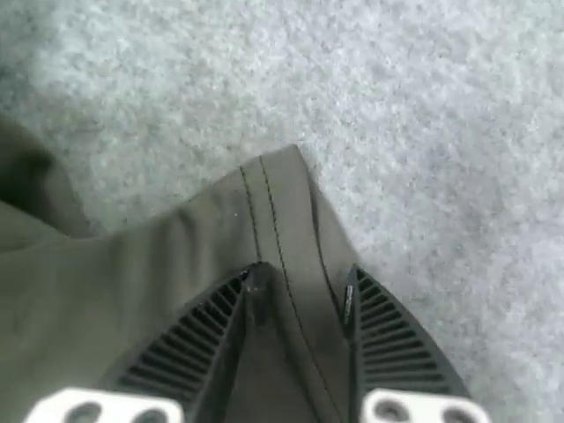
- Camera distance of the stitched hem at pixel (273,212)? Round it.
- 12 cm.
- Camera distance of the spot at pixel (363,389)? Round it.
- 8 cm.
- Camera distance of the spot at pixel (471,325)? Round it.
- 13 cm.
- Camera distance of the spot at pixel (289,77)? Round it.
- 13 cm.
